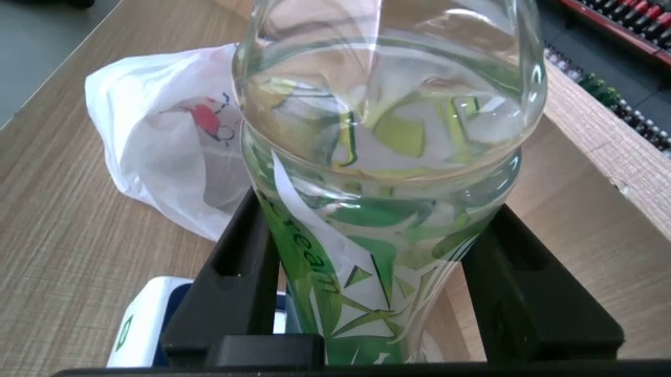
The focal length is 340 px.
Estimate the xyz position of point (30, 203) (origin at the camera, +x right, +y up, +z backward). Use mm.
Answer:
(-214, -10, -239)

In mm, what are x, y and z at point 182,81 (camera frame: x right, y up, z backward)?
(-124, 88, -279)

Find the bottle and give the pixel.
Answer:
(388, 199)

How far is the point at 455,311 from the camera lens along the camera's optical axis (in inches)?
15.65

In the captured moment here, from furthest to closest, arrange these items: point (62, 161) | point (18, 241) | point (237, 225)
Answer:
point (62, 161) → point (18, 241) → point (237, 225)

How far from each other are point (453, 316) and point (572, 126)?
0.872 feet

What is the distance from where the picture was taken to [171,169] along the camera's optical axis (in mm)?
258

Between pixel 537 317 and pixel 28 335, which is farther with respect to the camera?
pixel 28 335

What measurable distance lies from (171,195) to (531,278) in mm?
238

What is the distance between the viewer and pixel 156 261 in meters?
0.265

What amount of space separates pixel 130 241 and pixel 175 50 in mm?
307

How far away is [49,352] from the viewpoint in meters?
0.194

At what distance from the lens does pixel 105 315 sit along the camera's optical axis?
0.221m

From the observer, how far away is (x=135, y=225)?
0.274m

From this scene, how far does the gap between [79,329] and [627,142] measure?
0.329 m

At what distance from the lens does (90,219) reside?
256mm

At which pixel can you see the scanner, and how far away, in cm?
(147, 320), 19.0 cm

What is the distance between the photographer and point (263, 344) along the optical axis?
0.065m

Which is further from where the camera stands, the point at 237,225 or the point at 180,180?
the point at 180,180
